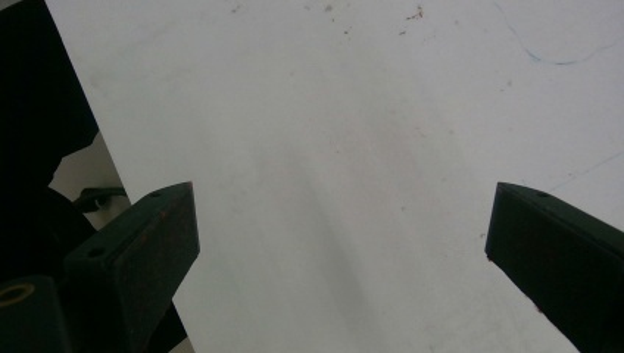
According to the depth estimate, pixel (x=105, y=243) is 6 cm from the camera.
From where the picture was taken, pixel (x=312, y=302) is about 21 cm away.
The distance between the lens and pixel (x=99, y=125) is 22 cm.
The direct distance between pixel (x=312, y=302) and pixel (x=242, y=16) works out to 21 cm.
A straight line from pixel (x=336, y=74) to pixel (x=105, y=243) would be 20 cm long.
